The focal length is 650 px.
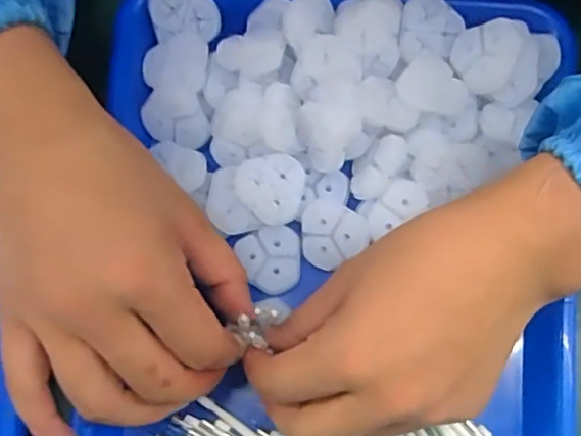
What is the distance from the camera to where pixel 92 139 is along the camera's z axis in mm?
287

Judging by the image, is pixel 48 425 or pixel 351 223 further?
pixel 351 223

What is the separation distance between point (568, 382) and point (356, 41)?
20.7cm

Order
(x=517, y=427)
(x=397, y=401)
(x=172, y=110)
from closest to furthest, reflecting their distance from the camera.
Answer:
(x=397, y=401)
(x=517, y=427)
(x=172, y=110)

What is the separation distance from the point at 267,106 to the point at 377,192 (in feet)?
0.237

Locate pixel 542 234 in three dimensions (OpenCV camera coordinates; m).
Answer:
(0.104, 0.007, 0.261)

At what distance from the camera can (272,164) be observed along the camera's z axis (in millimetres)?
350

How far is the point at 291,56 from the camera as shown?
1.184ft

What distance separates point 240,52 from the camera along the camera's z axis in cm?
36.3

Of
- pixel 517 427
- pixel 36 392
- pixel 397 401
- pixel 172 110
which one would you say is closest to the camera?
pixel 397 401

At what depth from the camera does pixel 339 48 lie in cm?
35.5

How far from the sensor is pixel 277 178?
35.0cm

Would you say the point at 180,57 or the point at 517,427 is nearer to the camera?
the point at 517,427

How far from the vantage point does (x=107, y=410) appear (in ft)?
0.923

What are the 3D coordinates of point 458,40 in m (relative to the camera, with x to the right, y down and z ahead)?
(0.091, -0.094, 0.358)

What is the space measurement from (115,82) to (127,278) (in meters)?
0.144

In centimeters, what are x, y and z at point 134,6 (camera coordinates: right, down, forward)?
(-8.3, -11.2, 37.5)

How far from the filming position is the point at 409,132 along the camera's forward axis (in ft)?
1.132

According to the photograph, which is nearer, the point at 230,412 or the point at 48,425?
the point at 48,425

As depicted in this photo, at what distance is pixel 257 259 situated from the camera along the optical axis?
1.154 ft

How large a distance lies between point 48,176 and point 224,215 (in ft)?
0.320

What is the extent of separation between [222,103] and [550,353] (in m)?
0.219

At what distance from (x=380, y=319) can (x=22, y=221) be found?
0.155m
